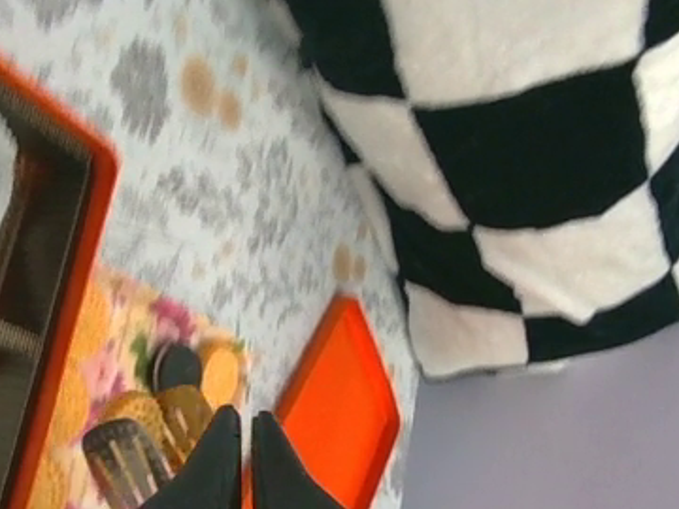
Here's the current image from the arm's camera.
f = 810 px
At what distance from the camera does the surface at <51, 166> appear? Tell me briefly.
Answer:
The distance between the lens and the surface at <51, 166> is 40.8 cm.
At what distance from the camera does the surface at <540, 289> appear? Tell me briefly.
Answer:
The distance between the lens and the surface at <540, 289> is 76.2 cm.
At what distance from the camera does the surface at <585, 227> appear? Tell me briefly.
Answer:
The distance between the lens and the surface at <585, 227> is 69.3 cm.
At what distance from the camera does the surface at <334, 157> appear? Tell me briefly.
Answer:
The distance between the lens and the surface at <334, 157> is 75.5 cm.
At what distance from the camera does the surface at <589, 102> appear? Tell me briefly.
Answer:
The distance between the lens and the surface at <589, 102> is 59.3 cm.
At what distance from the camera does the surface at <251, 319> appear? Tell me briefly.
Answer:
The distance between the lens and the surface at <251, 319> is 63.1 cm.
